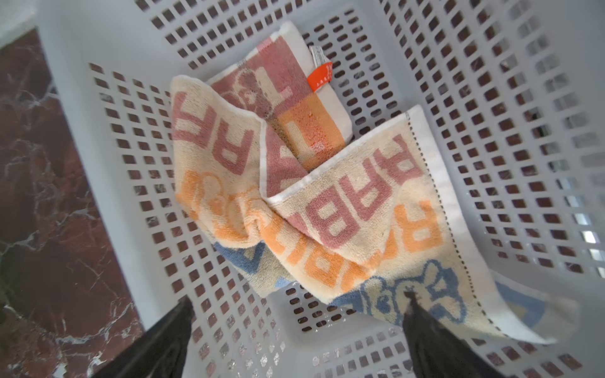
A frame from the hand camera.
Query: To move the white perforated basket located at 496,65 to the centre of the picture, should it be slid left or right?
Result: left
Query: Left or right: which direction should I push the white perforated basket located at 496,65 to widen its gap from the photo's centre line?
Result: right
